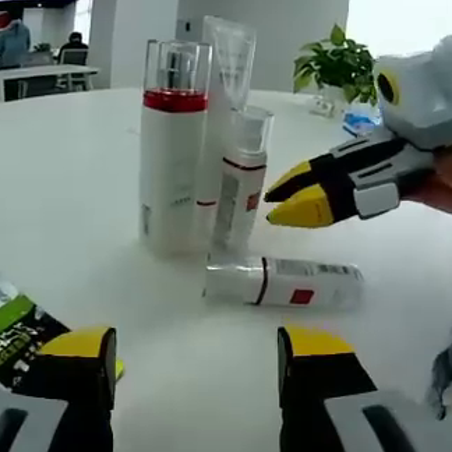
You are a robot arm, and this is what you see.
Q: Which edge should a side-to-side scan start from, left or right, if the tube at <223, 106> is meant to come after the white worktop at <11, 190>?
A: Left.
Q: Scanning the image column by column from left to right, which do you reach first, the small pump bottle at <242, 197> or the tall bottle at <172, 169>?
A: The tall bottle.
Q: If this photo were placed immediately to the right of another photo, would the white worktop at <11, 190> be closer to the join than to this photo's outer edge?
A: Yes.
